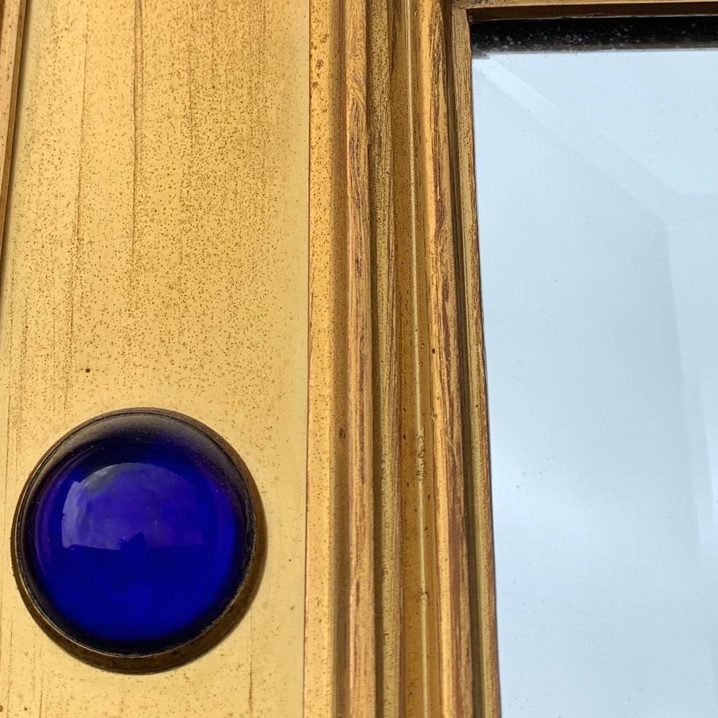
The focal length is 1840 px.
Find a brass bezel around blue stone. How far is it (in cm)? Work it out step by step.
Location: (138, 540)
Edge pixels: (113, 670), (163, 411)
Span in pixels = sqrt((163 - 113)^2 + (670 - 411)^2) = 264 px
Physical span: about 4.0 cm
Depth = focal length * physical span / span in pixels = 1840 * 4.0 / 264 = 27.9 cm
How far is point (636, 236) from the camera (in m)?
0.313
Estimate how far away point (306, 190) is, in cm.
30.7
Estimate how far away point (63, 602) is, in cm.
28.1
